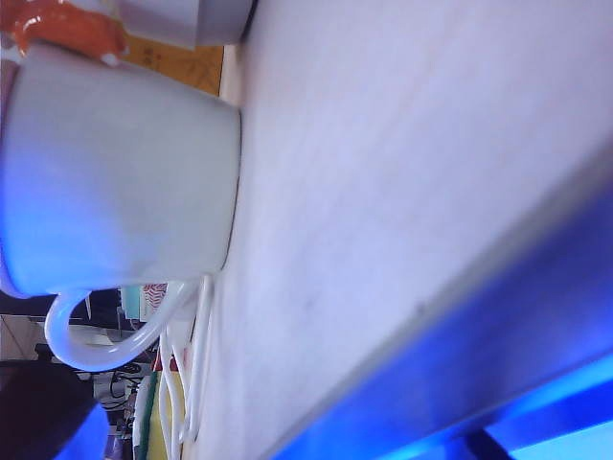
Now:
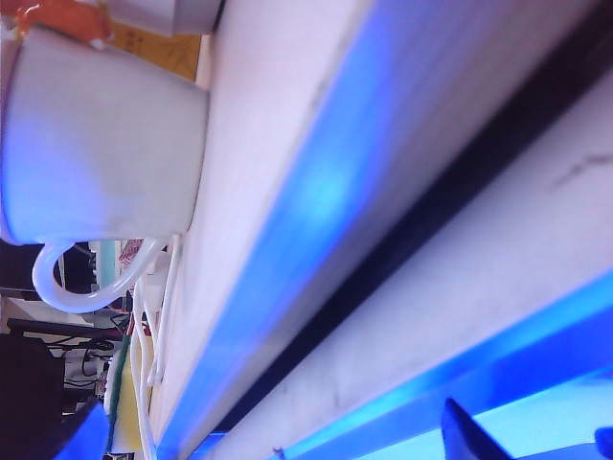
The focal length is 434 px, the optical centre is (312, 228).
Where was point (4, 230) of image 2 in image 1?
[5, 284]
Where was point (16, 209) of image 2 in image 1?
[20, 260]
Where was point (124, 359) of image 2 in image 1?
[151, 402]
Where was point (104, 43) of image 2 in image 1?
[118, 59]
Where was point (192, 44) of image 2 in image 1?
[215, 59]
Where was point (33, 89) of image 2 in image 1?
[33, 117]
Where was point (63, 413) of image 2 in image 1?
hidden
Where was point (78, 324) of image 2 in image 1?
hidden
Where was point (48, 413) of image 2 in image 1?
hidden
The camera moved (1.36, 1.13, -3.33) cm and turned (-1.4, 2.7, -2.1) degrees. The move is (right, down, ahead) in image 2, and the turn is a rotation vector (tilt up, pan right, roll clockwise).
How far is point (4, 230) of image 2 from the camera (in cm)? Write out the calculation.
Match in image 1: (5, 284)
Lens distortion: small
Without the rotation = (5, 284) rotated by (1.4, -2.7, 2.1) degrees = (-28, 263)
Disparity in y = 263 − 230 = 33 px
Pixels from centre = 263 − 228 = 35 px
Depth = (focal length × move down − pixels from centre × move ahead) / disparity = (434 × 1.13 − 35 × (-3.33)) / 33 = (490.42 − (-116.55)) / 33 = 606.97 / 33 = 18.4 cm
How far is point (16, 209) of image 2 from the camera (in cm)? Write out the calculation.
Match in image 1: (20, 260)
Lens distortion: small
Without the rotation = (20, 260) rotated by (1.4, -2.7, 2.1) degrees = (-11, 239)
Disparity in y = 239 − 209 = 30 px
Pixels from centre = 239 − 228 = 11 px
Depth = (focal length × move down − pixels from centre × move ahead) / disparity = (434 × 1.13 − 11 × (-3.33)) / 30 = (490.42 − (-36.63)) / 30 = 527.05 / 30 = 17.6 cm
